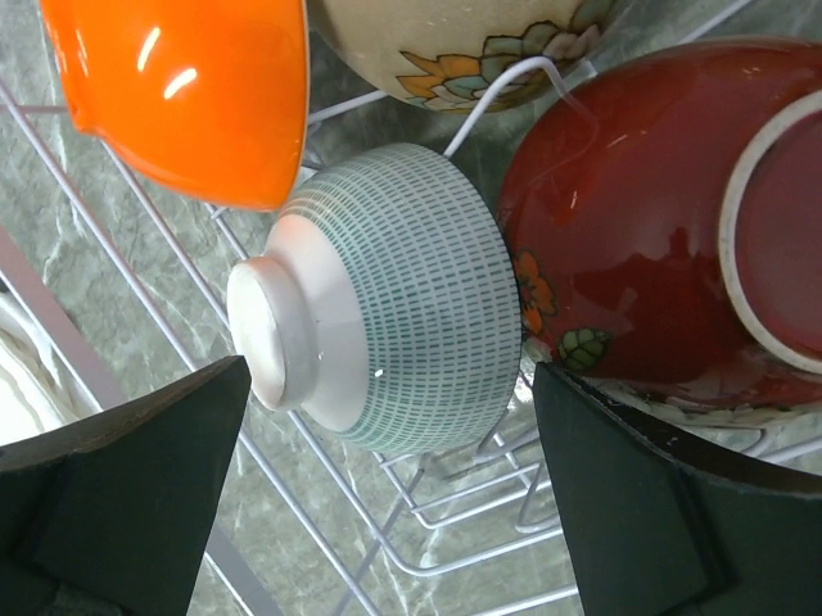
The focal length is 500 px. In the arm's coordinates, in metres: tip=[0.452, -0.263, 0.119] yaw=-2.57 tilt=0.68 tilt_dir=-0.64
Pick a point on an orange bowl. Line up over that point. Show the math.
Orange bowl: at (193, 89)
Spot straight below the gripper: (389, 370)
Gap right in the picture ≈ -0.052 m
Gap up in the picture ≈ 0.078 m
Picture right, in the arm's axes = (cos(yaw), sin(yaw)) = (cos(-2.57), sin(-2.57)) = (-0.841, -0.541)
Picture up, in the arm's axes = (-sin(yaw), cos(yaw)) = (0.541, -0.841)
Move = gap right * picture right + gap up * picture up = -0.052 * (-0.841, -0.541) + 0.078 * (0.541, -0.841) = (0.086, -0.037) m
Target = tip + move = (0.452, -0.263) + (0.086, -0.037) = (0.538, -0.300) m
Distance to move = sqrt(0.086^2 + (-0.037)^2) = 0.094 m
Already lined up (within 0.02 m)? 0.094 >= 0.02, so no
